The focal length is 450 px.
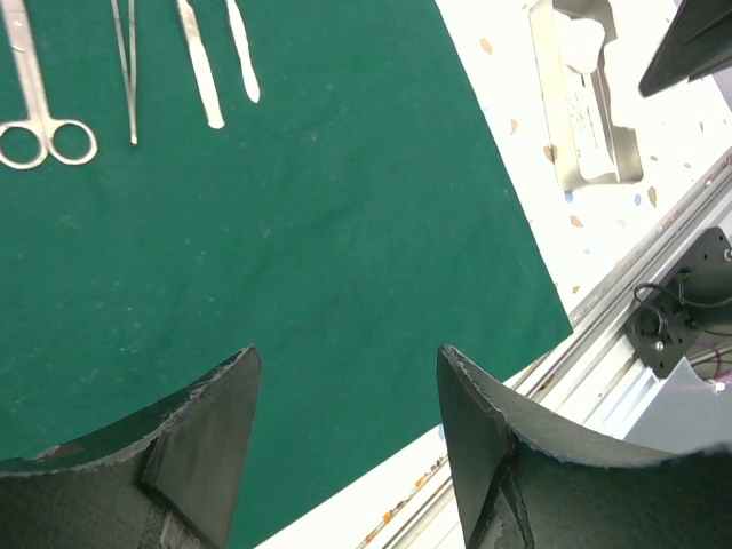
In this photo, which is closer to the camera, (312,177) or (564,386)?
(312,177)

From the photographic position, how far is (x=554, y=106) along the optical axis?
43.9cm

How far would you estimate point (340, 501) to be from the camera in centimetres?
31.1

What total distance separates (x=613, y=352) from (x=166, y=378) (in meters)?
0.396

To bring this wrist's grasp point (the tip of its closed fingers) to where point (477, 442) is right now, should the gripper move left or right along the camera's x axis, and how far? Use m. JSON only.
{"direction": "right", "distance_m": 0.031}

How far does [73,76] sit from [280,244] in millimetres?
166

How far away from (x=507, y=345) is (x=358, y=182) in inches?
7.32

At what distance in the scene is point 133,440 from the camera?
0.246 feet

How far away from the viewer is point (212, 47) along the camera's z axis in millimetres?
315

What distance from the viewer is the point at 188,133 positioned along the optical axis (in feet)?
0.989

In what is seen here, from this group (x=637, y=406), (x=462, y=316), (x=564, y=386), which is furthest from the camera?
(x=637, y=406)

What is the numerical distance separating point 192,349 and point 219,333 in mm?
19

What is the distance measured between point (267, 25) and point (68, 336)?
25.7cm

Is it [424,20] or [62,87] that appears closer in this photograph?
[62,87]

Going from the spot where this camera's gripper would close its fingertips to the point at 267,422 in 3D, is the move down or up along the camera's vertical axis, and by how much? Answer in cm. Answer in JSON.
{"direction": "down", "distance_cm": 7.2}

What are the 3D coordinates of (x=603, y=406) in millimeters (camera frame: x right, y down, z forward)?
(216, 121, 416)

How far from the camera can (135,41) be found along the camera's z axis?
29.5 cm

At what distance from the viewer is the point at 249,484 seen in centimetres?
28.8

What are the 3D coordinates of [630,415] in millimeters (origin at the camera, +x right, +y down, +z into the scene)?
(249, 133, 427)

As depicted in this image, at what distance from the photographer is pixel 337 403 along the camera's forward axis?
31.7 centimetres

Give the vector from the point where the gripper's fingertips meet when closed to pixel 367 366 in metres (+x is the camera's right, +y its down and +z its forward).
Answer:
(0.004, 0.041, 0.182)

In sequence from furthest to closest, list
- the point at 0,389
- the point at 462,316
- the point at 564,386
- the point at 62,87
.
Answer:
the point at 564,386 → the point at 462,316 → the point at 62,87 → the point at 0,389

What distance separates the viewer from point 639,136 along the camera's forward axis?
1.609 ft

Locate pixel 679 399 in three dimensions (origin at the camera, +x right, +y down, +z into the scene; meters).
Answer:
(0.318, 0.126, 0.457)

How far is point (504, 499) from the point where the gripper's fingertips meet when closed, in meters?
0.078

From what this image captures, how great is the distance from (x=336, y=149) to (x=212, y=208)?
0.105 meters
